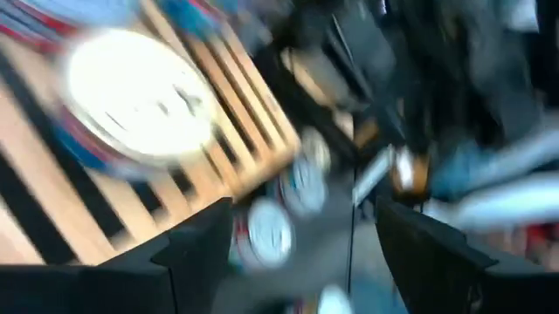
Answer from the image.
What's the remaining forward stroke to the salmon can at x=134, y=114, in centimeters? 4.8 centimeters.
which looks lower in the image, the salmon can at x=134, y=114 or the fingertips The fingertips.
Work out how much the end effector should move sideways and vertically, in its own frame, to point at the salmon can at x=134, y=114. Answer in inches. Left 3.4 inches; up 1.1 inches.
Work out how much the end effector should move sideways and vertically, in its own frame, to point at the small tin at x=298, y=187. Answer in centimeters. Right 1.4 centimeters; down 13.8 centimeters.
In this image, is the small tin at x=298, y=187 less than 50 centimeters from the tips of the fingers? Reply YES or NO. YES.
